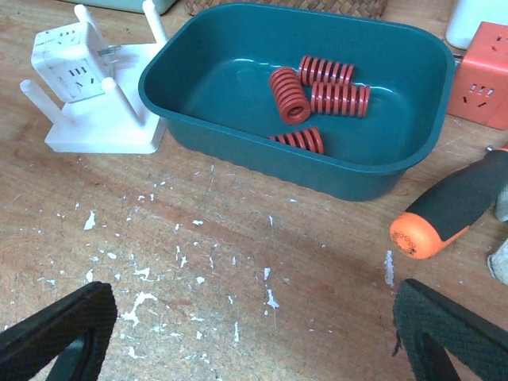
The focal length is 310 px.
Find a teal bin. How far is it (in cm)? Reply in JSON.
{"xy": [333, 178], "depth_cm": 22.5}
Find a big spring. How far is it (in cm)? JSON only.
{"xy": [287, 94], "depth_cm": 28.7}
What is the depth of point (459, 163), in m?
0.27
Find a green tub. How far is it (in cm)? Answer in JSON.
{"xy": [365, 181], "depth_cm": 21.3}
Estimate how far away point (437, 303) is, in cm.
7.4
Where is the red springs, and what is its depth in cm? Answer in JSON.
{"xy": [339, 98], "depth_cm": 28.1}
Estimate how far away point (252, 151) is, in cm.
24.0
